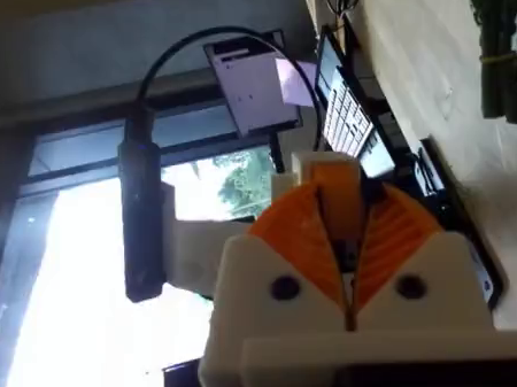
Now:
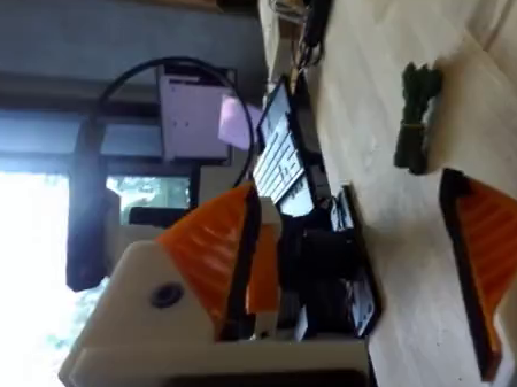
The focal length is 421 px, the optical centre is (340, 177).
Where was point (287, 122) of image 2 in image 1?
[341, 76]
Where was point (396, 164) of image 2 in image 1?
[487, 115]
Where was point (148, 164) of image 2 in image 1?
[228, 141]
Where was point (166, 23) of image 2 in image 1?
[203, 1]
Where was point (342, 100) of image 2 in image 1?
[397, 38]
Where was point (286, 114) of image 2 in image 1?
[338, 68]
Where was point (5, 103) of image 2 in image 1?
[94, 121]
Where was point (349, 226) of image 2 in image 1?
[440, 187]
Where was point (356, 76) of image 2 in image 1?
[407, 5]
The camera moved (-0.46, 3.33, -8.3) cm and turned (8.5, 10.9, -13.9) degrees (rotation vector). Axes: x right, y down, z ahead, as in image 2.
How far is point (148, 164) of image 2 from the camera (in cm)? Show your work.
Match in image 1: (228, 141)
Lens distortion: small
With the camera's turn undone = (228, 141) rotated by (-8.5, -10.9, 13.9) degrees = (144, 165)
Shift in x = 144 - 148 = -4 px, too small to triangulate
Depth ≈ 407.0 cm
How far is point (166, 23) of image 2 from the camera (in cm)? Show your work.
Match in image 1: (203, 1)
Lens distortion: small
With the camera's turn undone = (203, 1) rotated by (-8.5, -10.9, 13.9) degrees = (160, 23)
Shift in x = 160 - 166 = -6 px, too small to triangulate
Depth ≈ 363.2 cm
